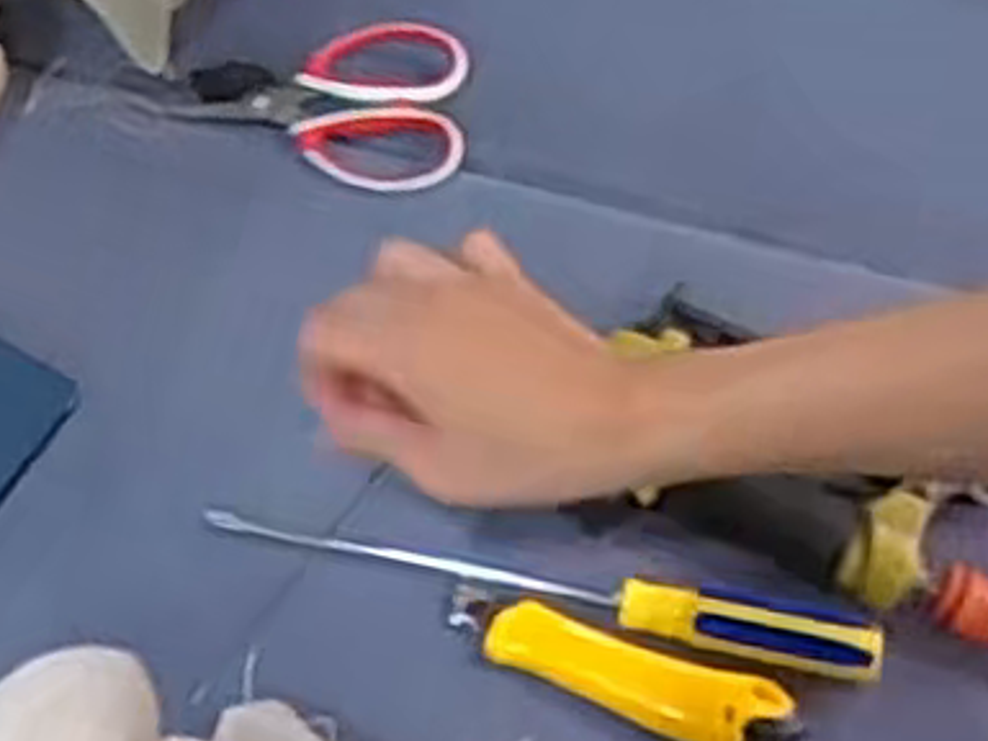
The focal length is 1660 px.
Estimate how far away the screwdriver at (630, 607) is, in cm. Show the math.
Edge pixels: (203, 517), (883, 654)
Real size across the line of sight ~ 32.4 cm
Size in pixels = sqrt((883 - 203)**2 + (654 - 517)**2) = 694 px
Distance = focal length * real size / size in pixels = 1660 * 32.4 / 694 = 77.5 cm
